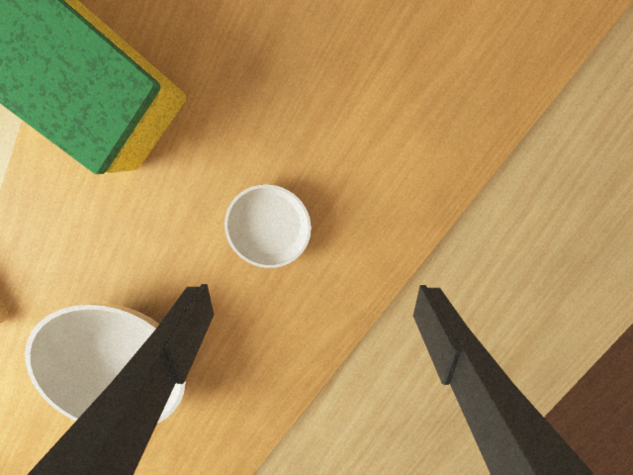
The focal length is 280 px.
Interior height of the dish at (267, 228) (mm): 8
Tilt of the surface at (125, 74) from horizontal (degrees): 0
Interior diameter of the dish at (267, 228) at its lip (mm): 51
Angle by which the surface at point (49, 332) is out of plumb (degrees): 31
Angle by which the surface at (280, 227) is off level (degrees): 0
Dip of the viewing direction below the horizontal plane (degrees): 73
